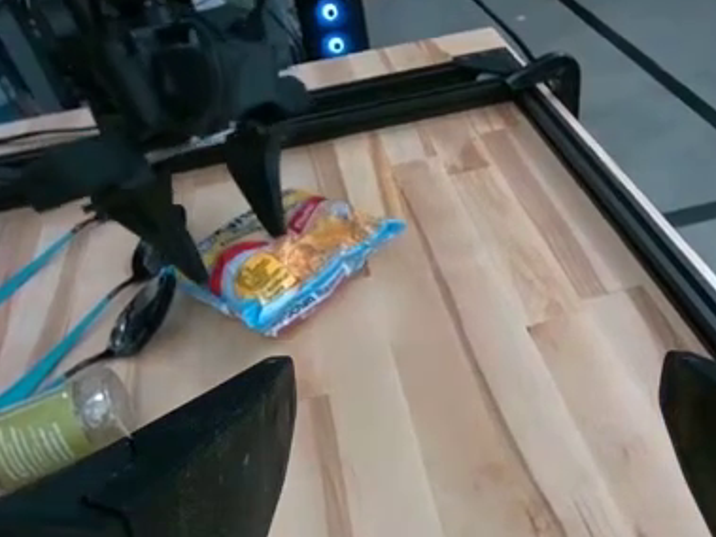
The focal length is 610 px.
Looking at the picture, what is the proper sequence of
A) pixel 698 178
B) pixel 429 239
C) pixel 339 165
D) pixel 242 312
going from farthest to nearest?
pixel 698 178, pixel 339 165, pixel 429 239, pixel 242 312

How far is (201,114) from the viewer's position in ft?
1.196

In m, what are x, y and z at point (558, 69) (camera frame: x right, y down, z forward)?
(0.197, -0.196, 0.590)

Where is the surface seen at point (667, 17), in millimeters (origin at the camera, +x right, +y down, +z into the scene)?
(1409, -1143, 2665)

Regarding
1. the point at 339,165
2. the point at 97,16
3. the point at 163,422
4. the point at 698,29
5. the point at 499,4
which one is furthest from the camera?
the point at 499,4

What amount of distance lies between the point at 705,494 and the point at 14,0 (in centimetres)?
171.2

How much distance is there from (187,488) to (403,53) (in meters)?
0.716

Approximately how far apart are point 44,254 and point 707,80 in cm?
240.9

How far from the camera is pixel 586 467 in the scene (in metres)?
0.312

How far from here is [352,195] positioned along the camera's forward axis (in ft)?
1.745

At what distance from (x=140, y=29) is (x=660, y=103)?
221.5 cm

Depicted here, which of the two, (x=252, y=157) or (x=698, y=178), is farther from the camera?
(x=698, y=178)

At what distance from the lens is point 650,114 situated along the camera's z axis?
6.881 feet

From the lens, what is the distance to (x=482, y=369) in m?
0.372

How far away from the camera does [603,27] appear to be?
2.692m

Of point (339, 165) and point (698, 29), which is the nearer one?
point (339, 165)

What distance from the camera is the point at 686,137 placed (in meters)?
1.963

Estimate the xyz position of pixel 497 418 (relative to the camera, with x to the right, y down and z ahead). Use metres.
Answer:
(0.080, 0.086, 0.344)

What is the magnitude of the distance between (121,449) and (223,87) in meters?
0.300

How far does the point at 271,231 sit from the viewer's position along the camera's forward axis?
0.447 m

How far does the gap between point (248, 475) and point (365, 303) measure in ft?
1.132

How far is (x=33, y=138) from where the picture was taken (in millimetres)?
690

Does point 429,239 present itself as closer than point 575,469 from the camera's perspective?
No
